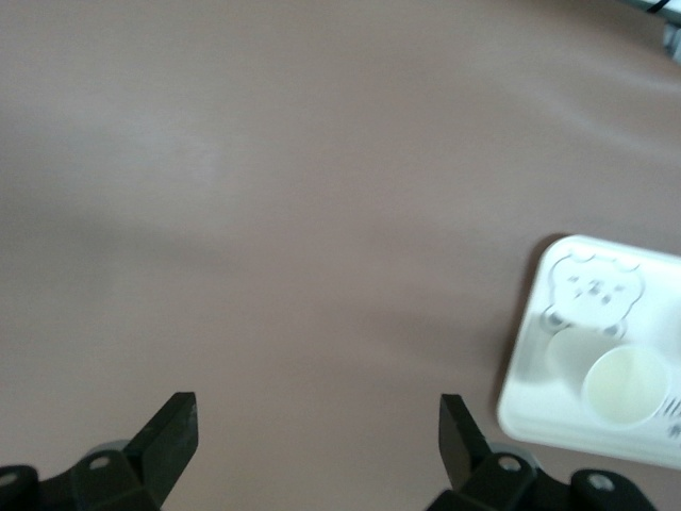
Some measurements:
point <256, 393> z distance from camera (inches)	17
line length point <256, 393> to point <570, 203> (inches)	15
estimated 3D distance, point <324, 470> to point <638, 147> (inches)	18
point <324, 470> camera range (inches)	17
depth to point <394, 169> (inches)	16
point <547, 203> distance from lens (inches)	16
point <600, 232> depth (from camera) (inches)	16
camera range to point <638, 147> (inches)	16
